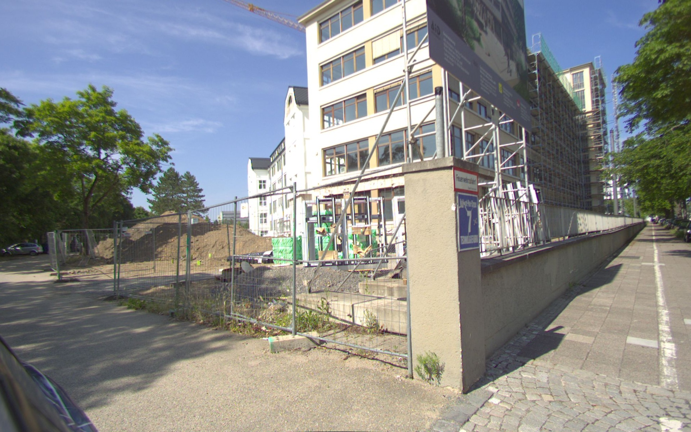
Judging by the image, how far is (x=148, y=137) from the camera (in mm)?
25446

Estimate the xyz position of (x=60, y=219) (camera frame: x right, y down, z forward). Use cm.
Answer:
(-4049, 62, 5196)

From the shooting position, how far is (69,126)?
2602 cm

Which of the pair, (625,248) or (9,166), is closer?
(625,248)

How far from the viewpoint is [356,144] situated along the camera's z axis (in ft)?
98.4

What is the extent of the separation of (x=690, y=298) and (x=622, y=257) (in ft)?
27.9

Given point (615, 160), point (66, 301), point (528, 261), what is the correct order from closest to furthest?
1. point (528, 261)
2. point (66, 301)
3. point (615, 160)

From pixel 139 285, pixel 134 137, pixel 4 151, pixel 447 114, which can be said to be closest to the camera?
pixel 447 114

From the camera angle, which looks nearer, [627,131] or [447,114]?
[447,114]

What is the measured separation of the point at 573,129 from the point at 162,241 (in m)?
69.3

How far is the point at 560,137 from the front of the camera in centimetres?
5389

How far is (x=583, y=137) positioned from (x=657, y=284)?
2640 inches

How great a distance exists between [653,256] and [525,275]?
42.6 ft

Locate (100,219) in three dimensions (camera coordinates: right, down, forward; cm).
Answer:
(-4457, 74, 6685)

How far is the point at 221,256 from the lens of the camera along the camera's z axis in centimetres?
2337

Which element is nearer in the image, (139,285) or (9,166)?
(139,285)

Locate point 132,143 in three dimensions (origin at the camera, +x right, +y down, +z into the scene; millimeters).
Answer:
(-14034, -4671, 24338)

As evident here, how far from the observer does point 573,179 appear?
55184mm

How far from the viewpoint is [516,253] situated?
4601mm

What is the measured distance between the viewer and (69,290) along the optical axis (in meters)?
12.0

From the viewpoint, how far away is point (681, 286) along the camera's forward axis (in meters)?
7.41

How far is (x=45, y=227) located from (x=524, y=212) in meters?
61.0

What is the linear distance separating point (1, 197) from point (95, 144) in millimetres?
13782
